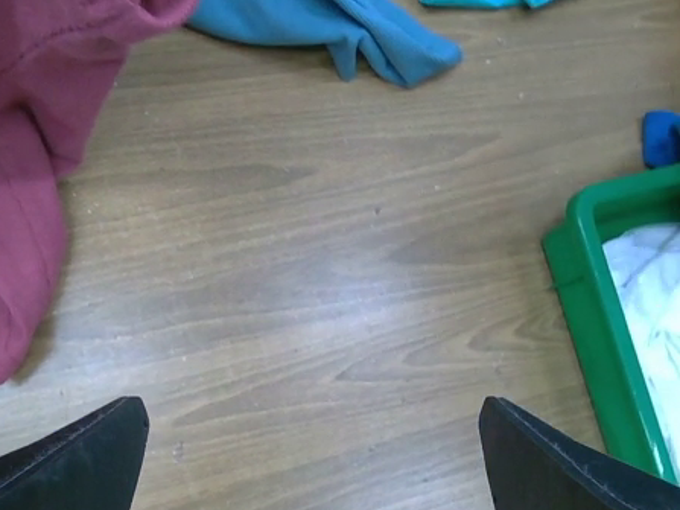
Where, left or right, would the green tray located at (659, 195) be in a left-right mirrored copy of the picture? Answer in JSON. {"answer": "left"}
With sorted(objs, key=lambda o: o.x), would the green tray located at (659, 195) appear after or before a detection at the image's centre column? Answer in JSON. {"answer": "after"}
